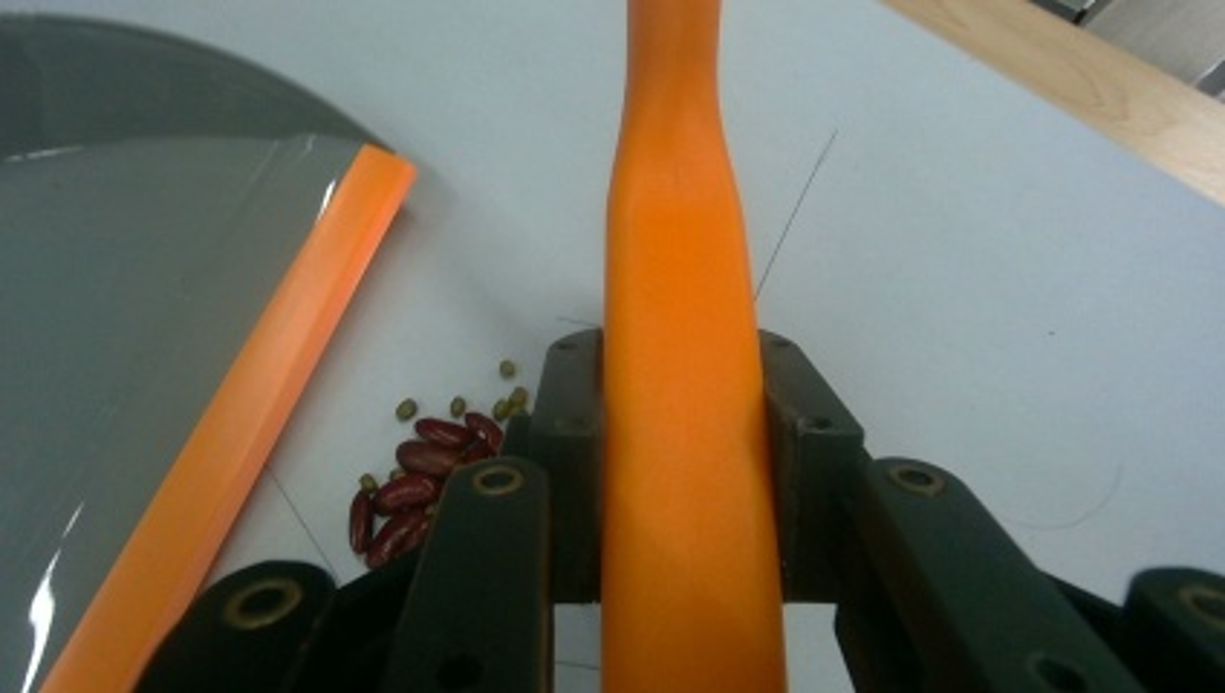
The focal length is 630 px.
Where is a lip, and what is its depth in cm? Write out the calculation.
Location: (247, 420)
Opposite edges: (204, 414), (271, 454)
Size in the image = √((271 - 204)² + (454 - 414)²) = 78 px
True size ≈ 1.9 cm
Depth = focal length × true size / size in the image = 630 × 1.9 / 78 = 15.3 cm
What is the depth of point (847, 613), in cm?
7.4
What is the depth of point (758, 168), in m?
0.22
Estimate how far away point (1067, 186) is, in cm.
22.7
